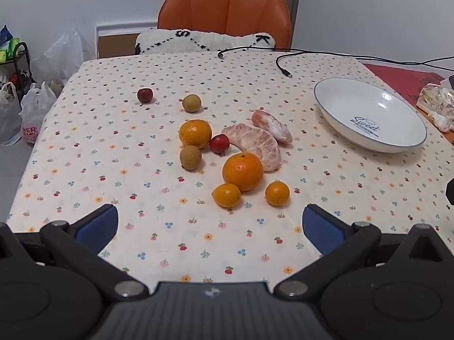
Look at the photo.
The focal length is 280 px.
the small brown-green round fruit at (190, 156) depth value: 0.306 m
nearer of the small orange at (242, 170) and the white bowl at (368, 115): The small orange
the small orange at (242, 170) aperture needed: 0.041 m
